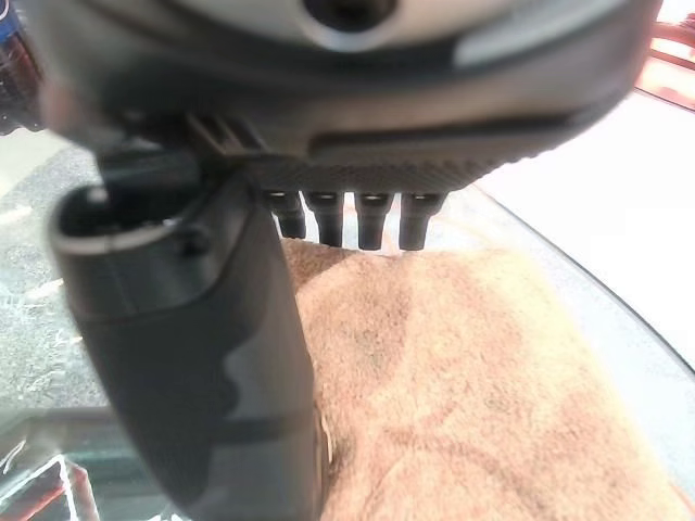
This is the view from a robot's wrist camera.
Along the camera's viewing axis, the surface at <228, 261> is 5.4 centimeters out.
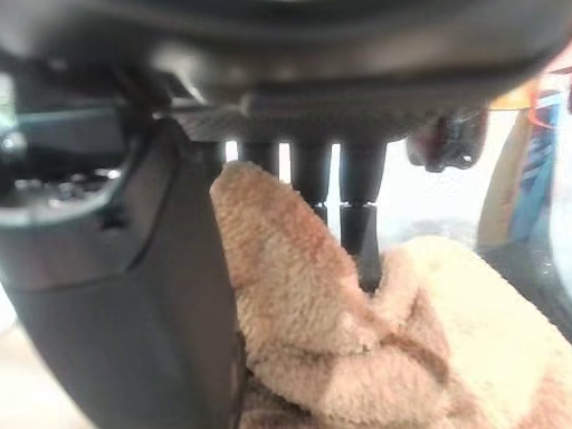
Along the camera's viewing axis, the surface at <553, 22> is 4.6 centimeters out.
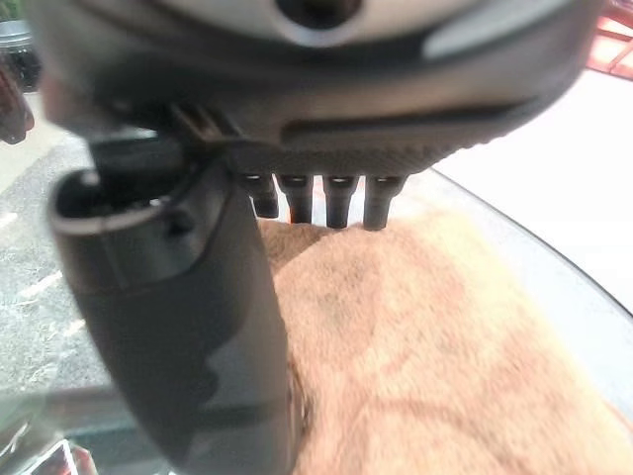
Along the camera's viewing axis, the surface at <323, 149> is 6.1 centimeters out.
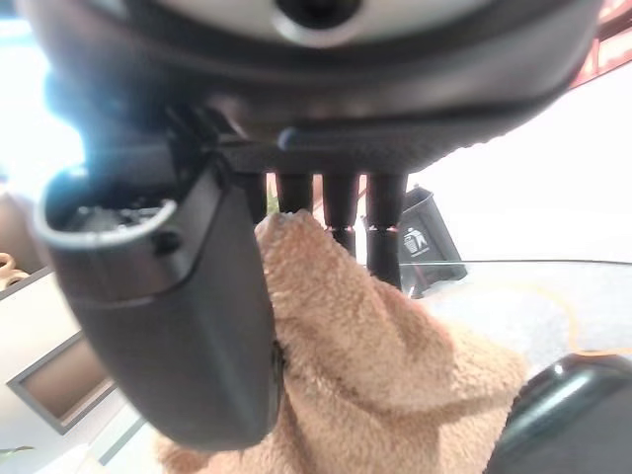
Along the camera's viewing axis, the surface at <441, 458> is 8.2 centimeters out.
